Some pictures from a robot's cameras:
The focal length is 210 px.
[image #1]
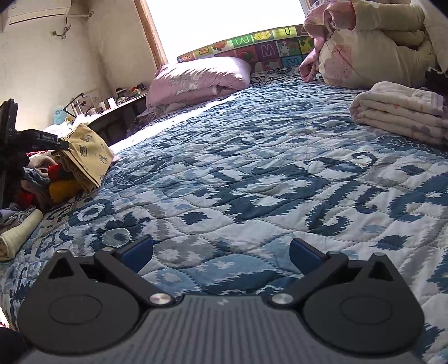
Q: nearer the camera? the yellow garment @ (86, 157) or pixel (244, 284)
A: pixel (244, 284)
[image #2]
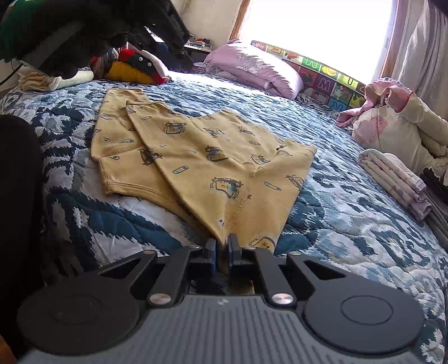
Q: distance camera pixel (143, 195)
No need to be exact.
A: around 18 centimetres
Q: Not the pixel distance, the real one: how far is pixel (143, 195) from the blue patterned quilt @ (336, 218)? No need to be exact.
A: around 21 centimetres
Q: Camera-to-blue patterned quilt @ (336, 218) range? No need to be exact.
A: around 22 centimetres
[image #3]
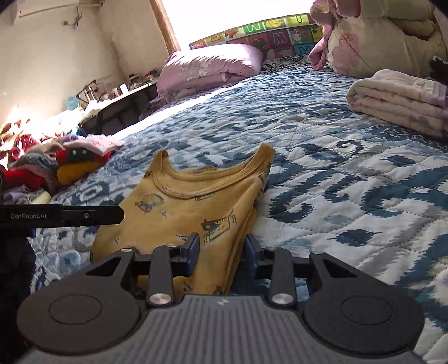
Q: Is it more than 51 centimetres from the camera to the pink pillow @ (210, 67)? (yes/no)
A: yes
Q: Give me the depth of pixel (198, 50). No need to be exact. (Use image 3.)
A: around 116 centimetres
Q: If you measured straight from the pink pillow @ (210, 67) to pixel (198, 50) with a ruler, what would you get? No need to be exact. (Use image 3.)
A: around 25 centimetres
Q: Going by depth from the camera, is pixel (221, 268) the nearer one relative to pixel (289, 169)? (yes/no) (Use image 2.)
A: yes
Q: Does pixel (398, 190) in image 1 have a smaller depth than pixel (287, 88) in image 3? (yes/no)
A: yes
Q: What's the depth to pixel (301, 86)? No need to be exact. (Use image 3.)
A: around 59 centimetres
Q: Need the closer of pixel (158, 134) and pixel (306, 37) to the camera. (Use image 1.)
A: pixel (158, 134)
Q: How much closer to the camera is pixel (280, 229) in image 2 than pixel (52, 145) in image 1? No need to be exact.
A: 10 centimetres
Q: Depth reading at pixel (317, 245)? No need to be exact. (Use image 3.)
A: around 14 centimetres
